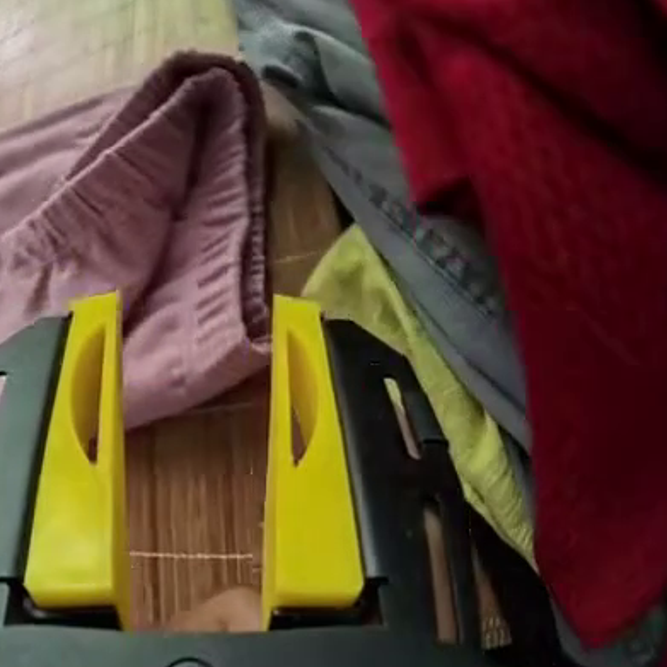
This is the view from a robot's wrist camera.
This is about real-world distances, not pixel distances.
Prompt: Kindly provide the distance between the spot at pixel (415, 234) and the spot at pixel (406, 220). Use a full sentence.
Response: The distance from the spot at pixel (415, 234) to the spot at pixel (406, 220) is 0.9 centimeters.

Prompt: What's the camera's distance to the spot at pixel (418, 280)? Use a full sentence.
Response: From where the picture was taken, the spot at pixel (418, 280) is about 25.4 centimeters away.

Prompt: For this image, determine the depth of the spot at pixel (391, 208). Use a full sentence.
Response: Relative to the camera, the spot at pixel (391, 208) sits at a depth of 25.5 centimeters.

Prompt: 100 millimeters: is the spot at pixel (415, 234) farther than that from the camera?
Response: Yes.

